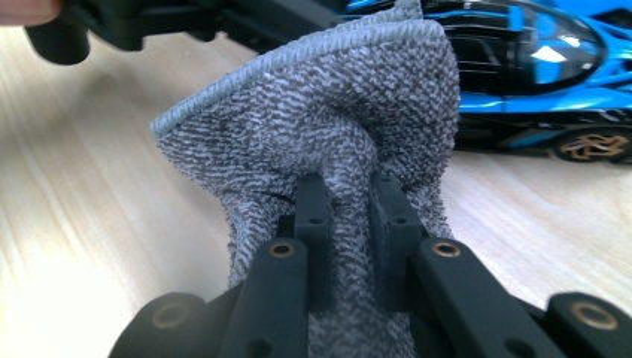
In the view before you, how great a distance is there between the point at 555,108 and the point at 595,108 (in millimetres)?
10

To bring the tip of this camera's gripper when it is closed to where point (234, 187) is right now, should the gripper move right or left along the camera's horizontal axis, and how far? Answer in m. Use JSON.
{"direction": "left", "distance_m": 0.030}

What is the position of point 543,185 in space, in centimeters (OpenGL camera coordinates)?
(8.2, -0.3, -11.6)

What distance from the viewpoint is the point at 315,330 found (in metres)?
0.07

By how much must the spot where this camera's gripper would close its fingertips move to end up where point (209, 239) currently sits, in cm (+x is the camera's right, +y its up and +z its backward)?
(-5.1, -1.8, -1.6)

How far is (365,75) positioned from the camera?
0.07 m

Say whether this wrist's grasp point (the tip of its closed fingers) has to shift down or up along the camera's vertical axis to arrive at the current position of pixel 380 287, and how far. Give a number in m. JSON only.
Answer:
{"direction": "down", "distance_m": 0.019}

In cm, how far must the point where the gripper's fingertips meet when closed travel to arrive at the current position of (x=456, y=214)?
4.3

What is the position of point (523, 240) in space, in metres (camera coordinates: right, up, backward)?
(0.071, -0.021, -0.110)

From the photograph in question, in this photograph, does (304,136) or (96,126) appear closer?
(304,136)

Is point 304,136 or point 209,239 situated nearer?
point 304,136

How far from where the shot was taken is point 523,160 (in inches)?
4.75

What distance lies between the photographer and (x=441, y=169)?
3.56 inches

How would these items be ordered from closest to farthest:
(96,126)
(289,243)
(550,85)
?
1. (289,243)
2. (550,85)
3. (96,126)

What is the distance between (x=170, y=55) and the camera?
0.574 ft

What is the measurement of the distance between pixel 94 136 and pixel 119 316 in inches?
3.59

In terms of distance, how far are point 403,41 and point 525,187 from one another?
0.08 metres

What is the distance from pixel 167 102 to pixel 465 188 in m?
0.14

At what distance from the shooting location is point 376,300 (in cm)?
7.7

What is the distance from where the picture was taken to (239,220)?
8.7 centimetres

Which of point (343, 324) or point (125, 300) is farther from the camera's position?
point (125, 300)

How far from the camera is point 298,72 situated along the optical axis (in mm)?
73

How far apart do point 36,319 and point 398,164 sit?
0.495 feet

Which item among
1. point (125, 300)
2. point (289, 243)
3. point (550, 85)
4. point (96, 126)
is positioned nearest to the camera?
point (289, 243)

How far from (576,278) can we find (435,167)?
0.205ft

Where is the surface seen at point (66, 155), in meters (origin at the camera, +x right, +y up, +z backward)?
(-0.124, 0.011, -0.160)

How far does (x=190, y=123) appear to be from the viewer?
0.259 feet
